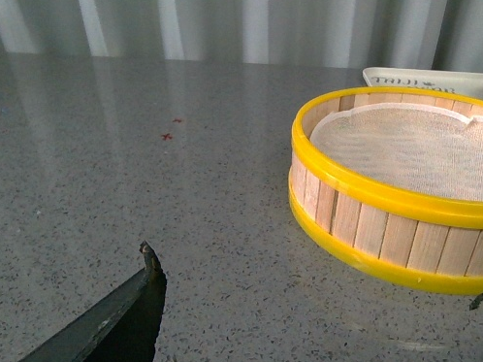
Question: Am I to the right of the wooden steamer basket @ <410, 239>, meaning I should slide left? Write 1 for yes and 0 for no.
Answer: 0

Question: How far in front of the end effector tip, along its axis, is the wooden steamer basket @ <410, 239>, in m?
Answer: 0.103 meters

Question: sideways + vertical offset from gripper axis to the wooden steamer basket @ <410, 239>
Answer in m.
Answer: 0.062 meters to the right, then 0.065 meters down

